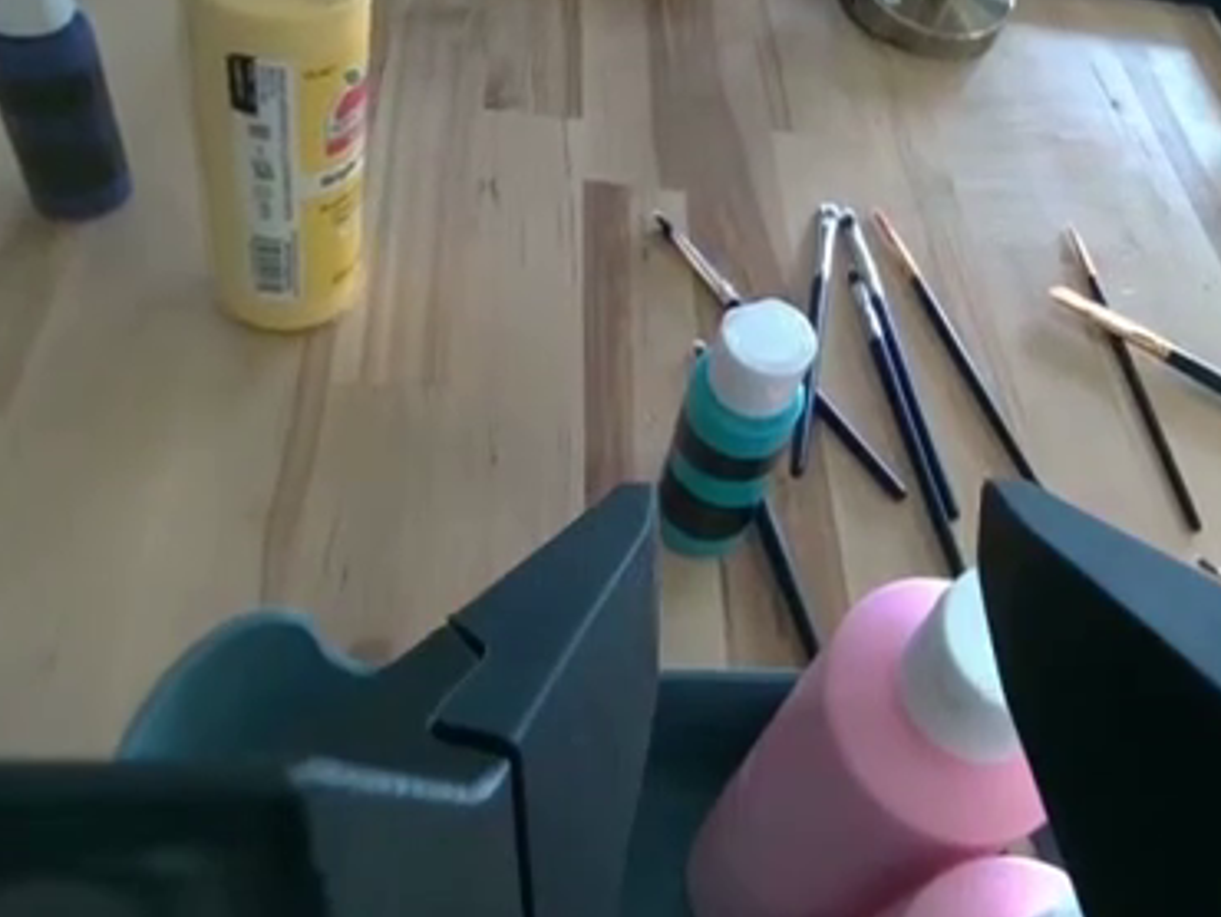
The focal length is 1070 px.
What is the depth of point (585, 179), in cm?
45.8
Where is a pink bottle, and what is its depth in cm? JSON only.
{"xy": [882, 793], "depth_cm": 18.0}
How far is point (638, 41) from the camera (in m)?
0.53
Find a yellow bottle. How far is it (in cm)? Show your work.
Position in the image: (278, 34)
Opposite edges: (189, 82), (364, 82)
Size in pixels = 364 − 189 = 175 px
Real size ≈ 4.7 cm
Depth = focal length × real size / size in pixels = 1070 × 4.7 / 175 = 28.7 cm
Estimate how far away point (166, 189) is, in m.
0.40
